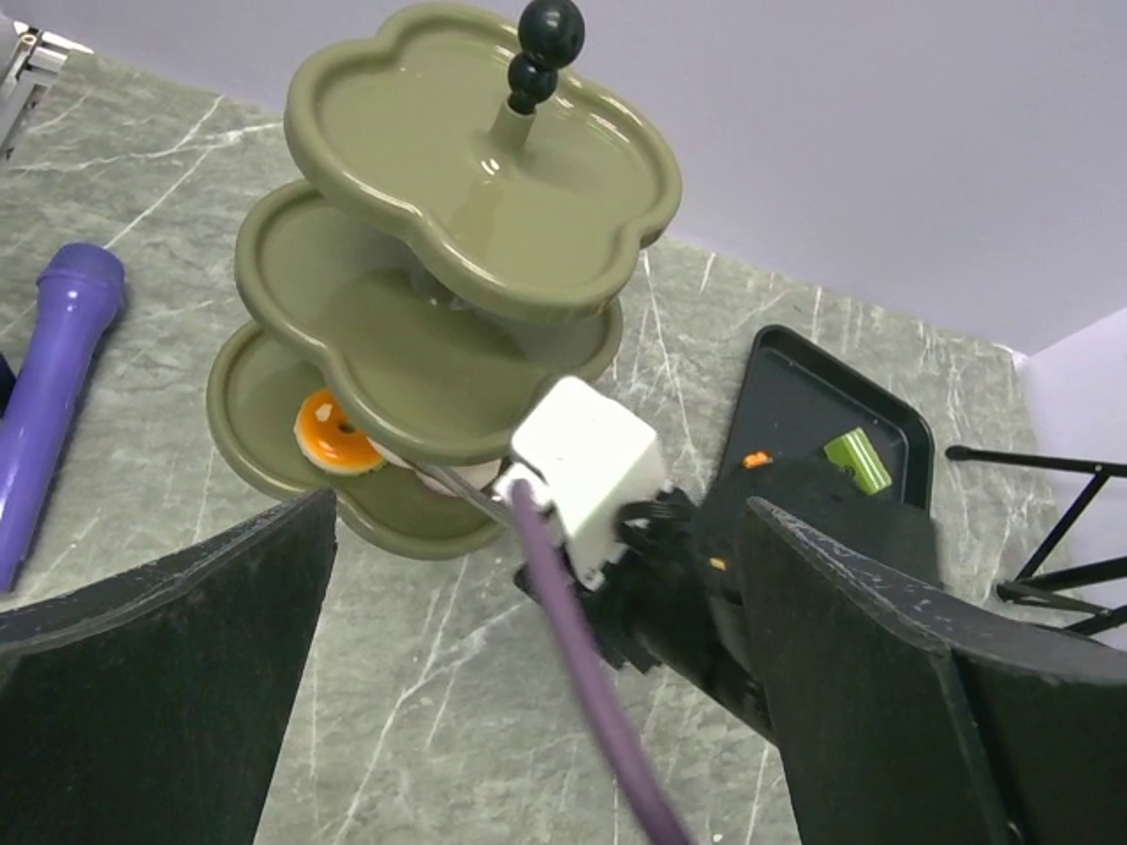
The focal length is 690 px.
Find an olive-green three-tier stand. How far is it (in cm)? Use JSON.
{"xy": [448, 259], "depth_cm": 29.2}
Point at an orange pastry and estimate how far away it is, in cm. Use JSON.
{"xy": [335, 448], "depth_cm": 48.3}
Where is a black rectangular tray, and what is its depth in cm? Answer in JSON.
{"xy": [800, 400], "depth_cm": 73.1}
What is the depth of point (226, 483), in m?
0.479
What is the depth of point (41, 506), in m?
0.420
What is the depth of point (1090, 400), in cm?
85.4
